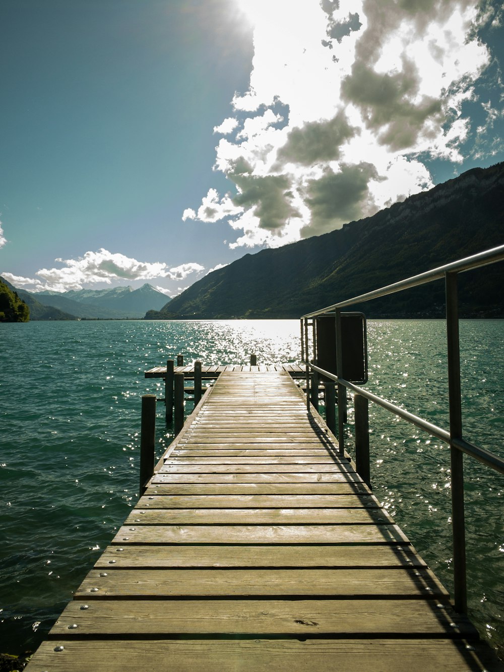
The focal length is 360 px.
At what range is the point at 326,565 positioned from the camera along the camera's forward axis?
2.25 metres

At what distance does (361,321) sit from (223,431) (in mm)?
3780

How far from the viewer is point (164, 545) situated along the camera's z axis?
8.24ft

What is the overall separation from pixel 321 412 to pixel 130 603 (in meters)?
12.8

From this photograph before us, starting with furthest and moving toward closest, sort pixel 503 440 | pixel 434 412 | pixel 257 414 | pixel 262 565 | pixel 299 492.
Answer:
1. pixel 434 412
2. pixel 503 440
3. pixel 257 414
4. pixel 299 492
5. pixel 262 565

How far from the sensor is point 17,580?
463cm

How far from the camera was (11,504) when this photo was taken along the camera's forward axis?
6543mm

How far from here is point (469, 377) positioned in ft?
68.2

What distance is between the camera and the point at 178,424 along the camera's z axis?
1037 centimetres

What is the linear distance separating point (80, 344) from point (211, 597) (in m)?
51.9

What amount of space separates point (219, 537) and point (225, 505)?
530 mm

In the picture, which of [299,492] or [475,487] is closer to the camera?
[299,492]

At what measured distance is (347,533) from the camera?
2623 millimetres

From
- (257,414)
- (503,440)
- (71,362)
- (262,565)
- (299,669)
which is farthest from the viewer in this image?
(71,362)

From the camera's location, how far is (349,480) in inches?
142

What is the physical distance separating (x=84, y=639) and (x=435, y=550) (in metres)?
5.17

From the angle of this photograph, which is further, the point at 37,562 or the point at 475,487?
the point at 475,487

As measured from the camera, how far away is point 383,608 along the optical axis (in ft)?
6.19

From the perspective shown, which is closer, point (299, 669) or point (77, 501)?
point (299, 669)

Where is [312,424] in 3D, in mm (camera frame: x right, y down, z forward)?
(987, 1453, 5859)

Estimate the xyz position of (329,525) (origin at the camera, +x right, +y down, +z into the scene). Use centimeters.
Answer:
(60, 146, 275)

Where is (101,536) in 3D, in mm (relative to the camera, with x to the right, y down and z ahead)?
(-2368, 3149, 5629)

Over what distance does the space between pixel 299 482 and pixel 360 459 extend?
43.2 inches
